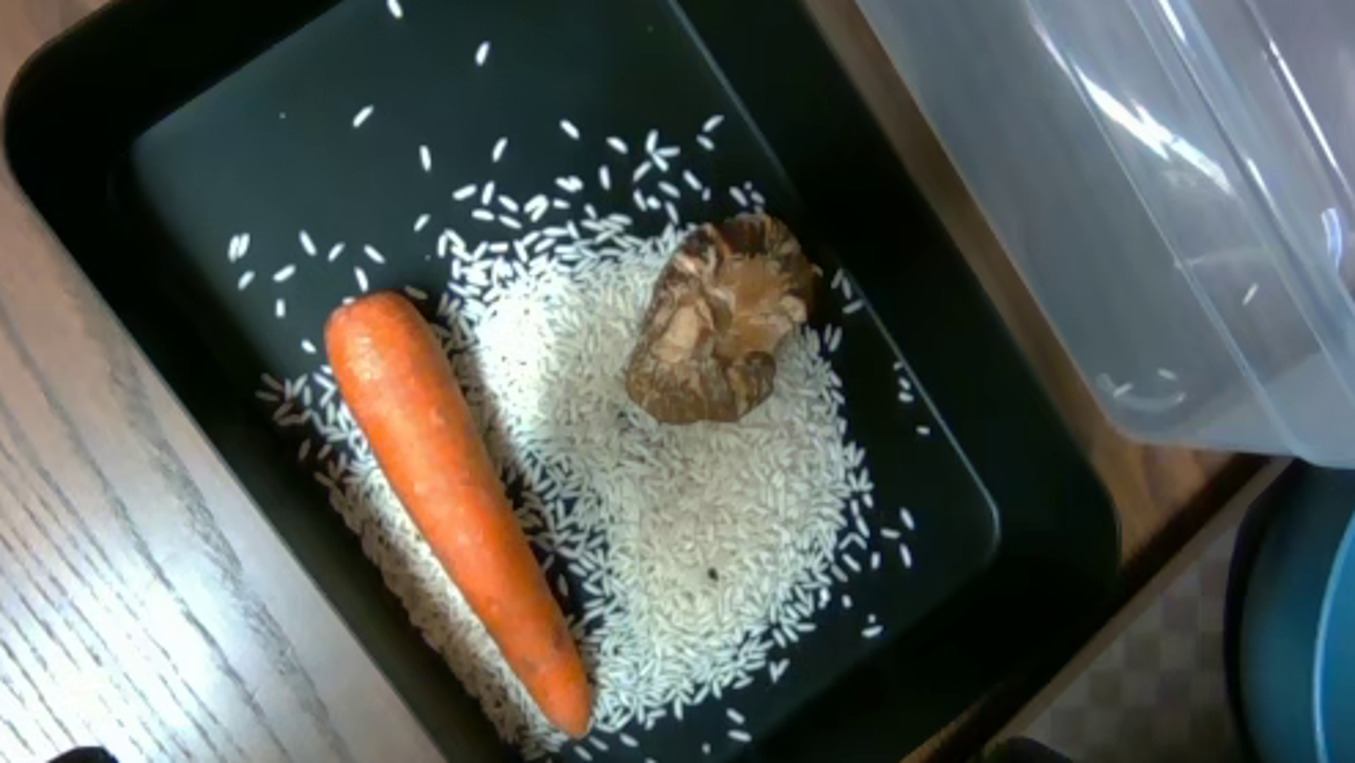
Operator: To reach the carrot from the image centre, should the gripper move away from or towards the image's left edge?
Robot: Towards
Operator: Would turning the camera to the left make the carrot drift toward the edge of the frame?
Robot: No
